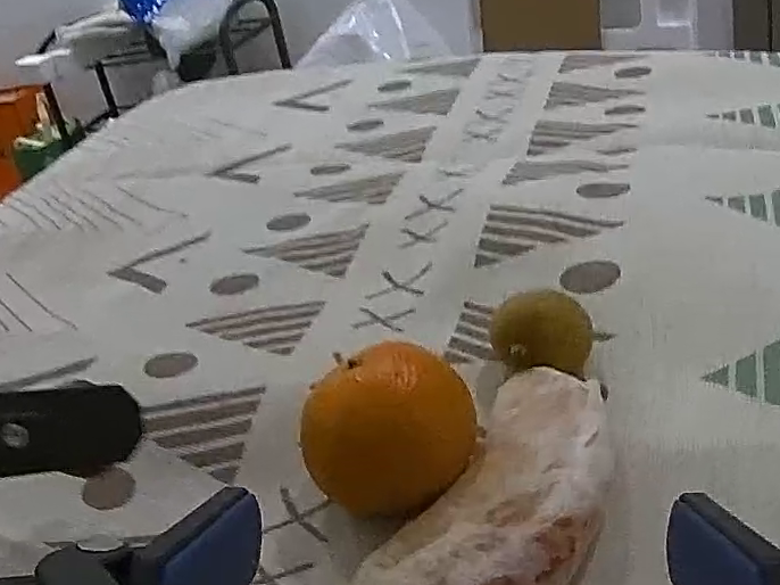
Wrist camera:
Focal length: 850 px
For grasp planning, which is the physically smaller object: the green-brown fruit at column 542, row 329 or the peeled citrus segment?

The green-brown fruit.

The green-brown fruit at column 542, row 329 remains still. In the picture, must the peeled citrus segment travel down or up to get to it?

Up.

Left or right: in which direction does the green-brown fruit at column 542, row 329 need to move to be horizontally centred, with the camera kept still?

Left.

